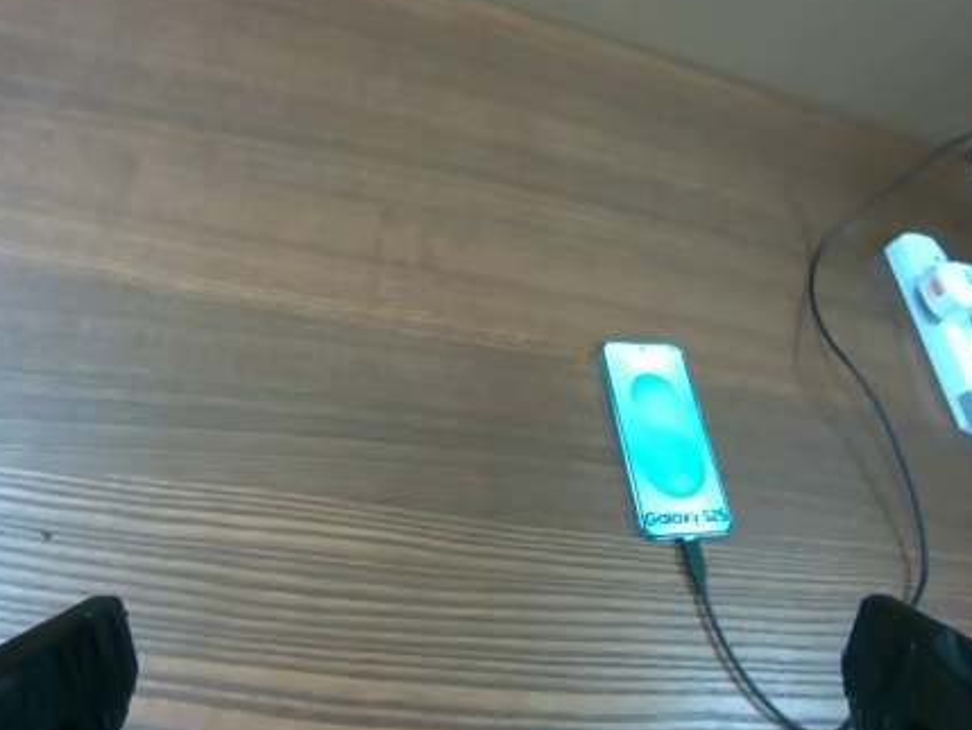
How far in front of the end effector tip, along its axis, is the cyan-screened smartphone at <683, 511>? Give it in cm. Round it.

approx. 33 centimeters

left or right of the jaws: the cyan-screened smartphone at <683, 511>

right

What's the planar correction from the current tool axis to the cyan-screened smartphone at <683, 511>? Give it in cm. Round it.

right by 12 centimeters; down by 22 centimeters

